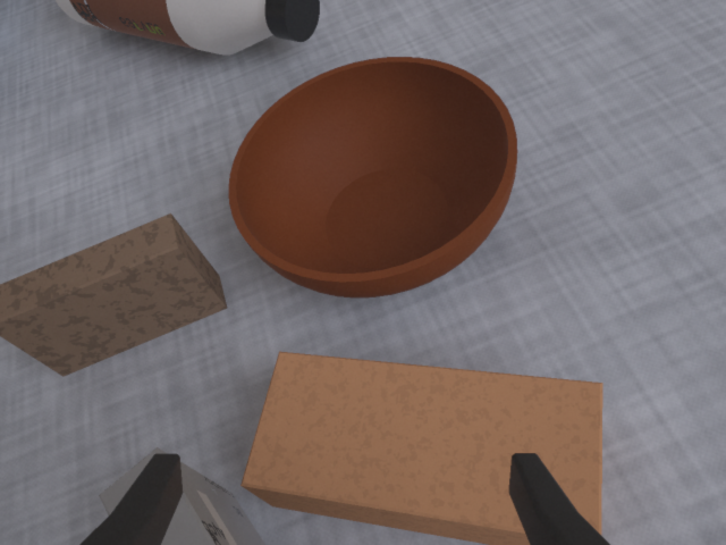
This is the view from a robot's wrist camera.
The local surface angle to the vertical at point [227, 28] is 1 deg.
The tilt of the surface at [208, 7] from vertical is 25 deg.
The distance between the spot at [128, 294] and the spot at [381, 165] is 125 mm.
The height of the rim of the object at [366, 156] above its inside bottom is 39 mm.
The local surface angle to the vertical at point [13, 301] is 90 deg.
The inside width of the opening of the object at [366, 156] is 107 mm.
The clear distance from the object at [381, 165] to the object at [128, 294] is 21 mm.
